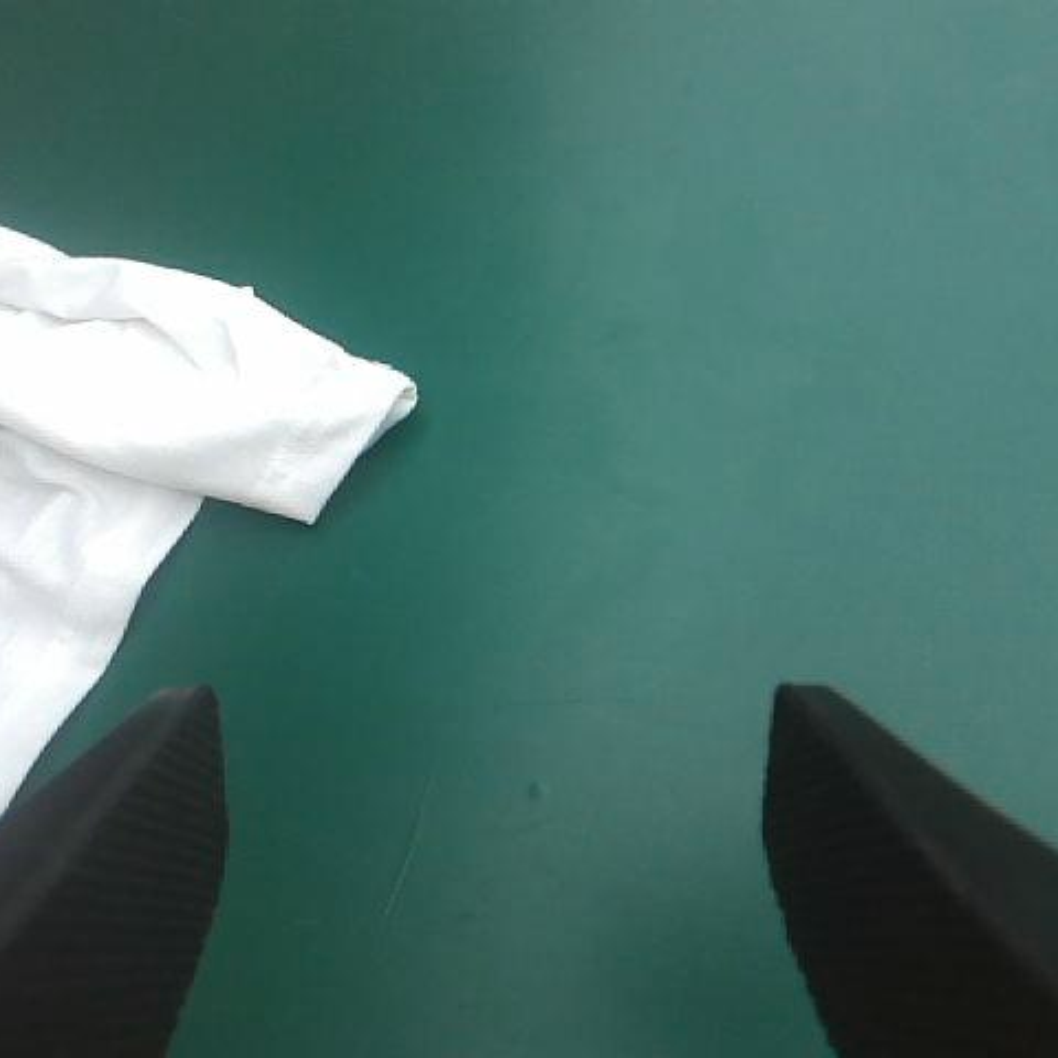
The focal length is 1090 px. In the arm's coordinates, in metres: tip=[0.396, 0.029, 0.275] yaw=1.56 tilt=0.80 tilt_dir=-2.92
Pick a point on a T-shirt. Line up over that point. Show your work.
T-shirt: at (7, 417)
Where the gripper would land: (638, 881)
Error right in the image: about -0.207 m
Error up in the image: about 0.147 m
Image right, in the arm's axes = (cos(yaw), sin(yaw)) = (cos(1.56), sin(1.56)) = (0.011, 1.000)
Image up, in the arm's axes = (-sin(yaw), cos(yaw)) = (-1.000, 0.011)
Move = error right * image right + error up * image up = -0.207 * (0.011, 1.000) + 0.147 * (-1.000, 0.011) = (-0.149, -0.205) m
New position = tip + move = (0.396, 0.029) + (-0.149, -0.205) = (0.247, -0.176) m
Distance to move = sqrt((-0.149)^2 + (-0.205)^2) = 0.253 m
Lined up already (within 0.02 m)? 0.253 >= 0.02, so no
